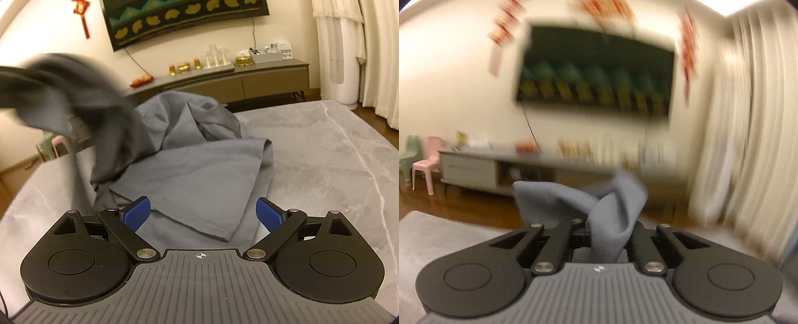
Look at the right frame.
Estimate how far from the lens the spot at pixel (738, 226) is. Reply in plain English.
The spot at pixel (738, 226) has a depth from the camera of 1.42 m.
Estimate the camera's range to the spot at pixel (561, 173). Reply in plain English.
The distance from the camera to the spot at pixel (561, 173) is 1.41 m.
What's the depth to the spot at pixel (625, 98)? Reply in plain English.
From the viewpoint of this photo, the spot at pixel (625, 98) is 1.55 m away.
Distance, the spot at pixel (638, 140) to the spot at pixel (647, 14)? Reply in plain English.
From the spot at pixel (638, 140) to the spot at pixel (647, 14) it is 1.33 m.
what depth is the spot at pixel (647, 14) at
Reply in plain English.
The spot at pixel (647, 14) sits 1.32 m from the camera.
